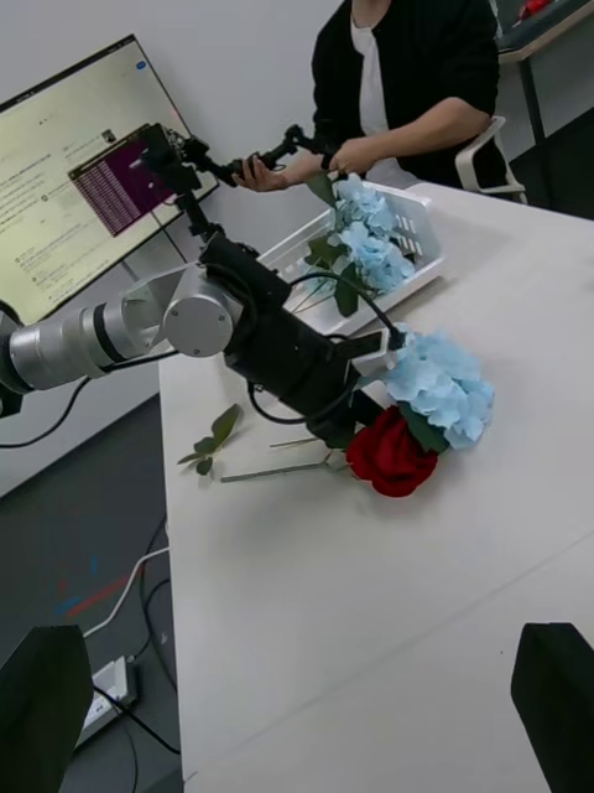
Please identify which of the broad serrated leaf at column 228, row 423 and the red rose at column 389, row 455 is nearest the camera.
the red rose
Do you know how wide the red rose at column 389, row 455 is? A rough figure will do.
8 cm
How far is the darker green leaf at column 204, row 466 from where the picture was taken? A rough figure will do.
70 cm
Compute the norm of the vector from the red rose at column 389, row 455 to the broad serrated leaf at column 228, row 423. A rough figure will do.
34 cm
